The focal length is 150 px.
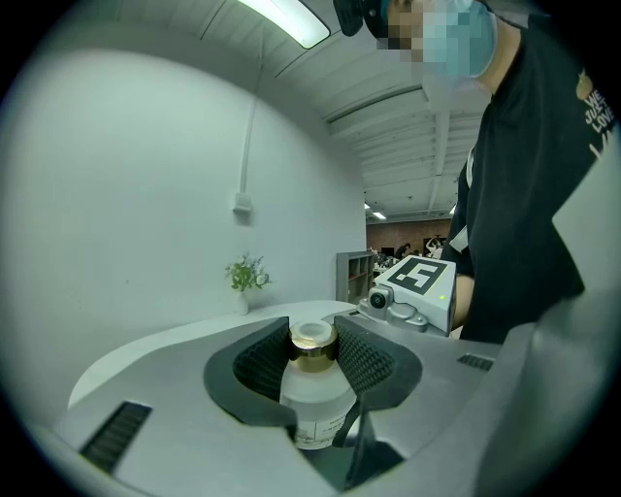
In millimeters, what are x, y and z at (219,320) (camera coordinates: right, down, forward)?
(-453, 366, 613)

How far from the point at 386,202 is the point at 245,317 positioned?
4977mm

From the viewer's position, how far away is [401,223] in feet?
17.501

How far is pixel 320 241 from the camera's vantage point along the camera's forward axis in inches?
53.30

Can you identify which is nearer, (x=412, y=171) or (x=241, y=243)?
(x=241, y=243)

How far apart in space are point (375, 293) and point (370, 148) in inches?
102.88

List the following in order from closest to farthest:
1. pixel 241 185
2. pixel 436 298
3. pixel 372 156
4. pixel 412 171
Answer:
1. pixel 436 298
2. pixel 241 185
3. pixel 372 156
4. pixel 412 171

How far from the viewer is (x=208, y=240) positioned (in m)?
0.640

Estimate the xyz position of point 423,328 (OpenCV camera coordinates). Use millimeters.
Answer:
(108, 78, 110)

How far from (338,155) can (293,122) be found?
78.5 centimetres

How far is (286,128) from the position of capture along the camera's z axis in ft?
3.342

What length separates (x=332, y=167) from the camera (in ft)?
5.075

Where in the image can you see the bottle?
(312, 389)

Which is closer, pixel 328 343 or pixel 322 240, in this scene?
pixel 328 343

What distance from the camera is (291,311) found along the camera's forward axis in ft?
2.622

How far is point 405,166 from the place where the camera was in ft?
7.703

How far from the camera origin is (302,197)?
1.166 m

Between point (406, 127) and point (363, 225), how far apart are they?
5.152 feet
